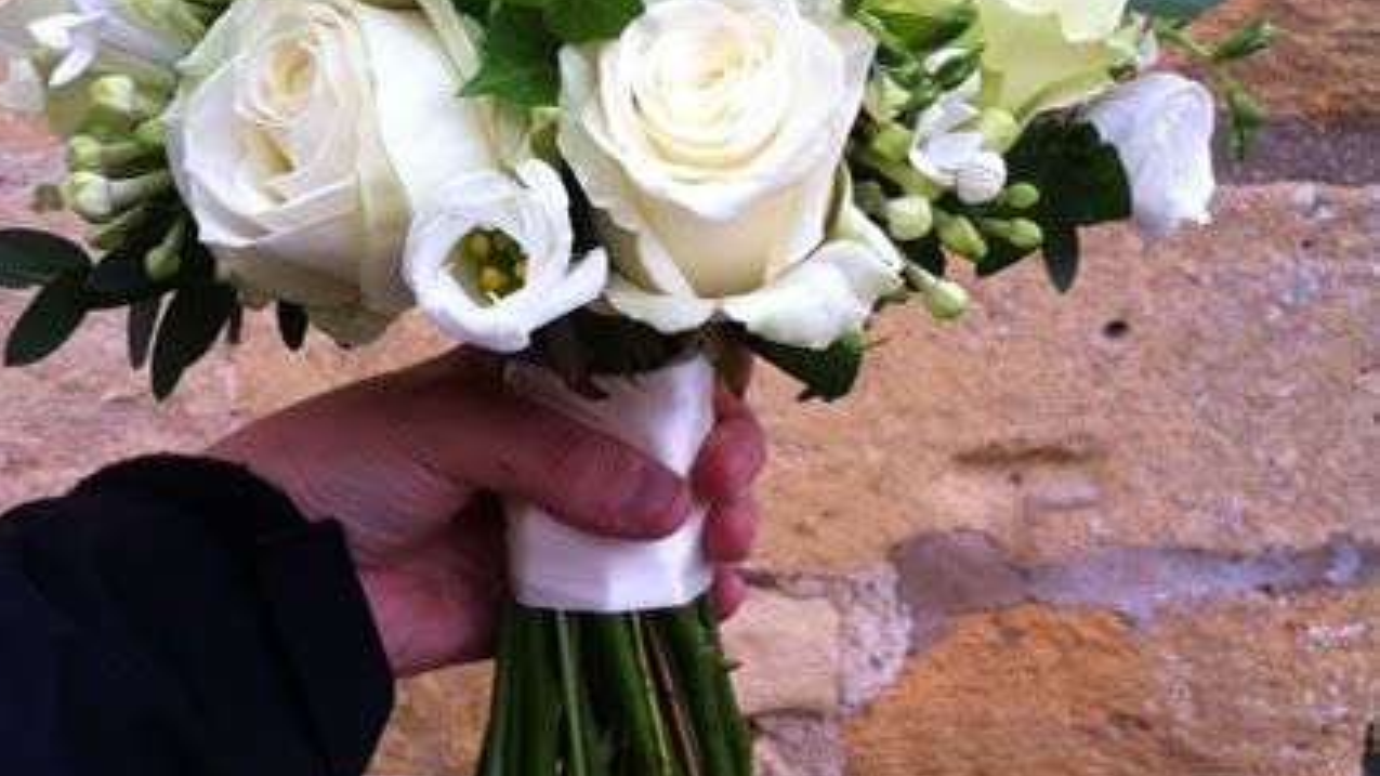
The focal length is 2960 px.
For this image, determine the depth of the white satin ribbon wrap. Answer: 24.9 inches
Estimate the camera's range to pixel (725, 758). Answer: 26.0 inches
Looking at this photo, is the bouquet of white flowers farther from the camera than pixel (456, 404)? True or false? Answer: false
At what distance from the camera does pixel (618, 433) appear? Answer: 24.8 inches
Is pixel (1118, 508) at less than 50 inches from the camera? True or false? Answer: true
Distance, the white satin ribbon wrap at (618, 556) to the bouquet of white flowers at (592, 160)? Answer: 5.1 inches
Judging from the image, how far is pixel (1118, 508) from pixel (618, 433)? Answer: 8.6 inches
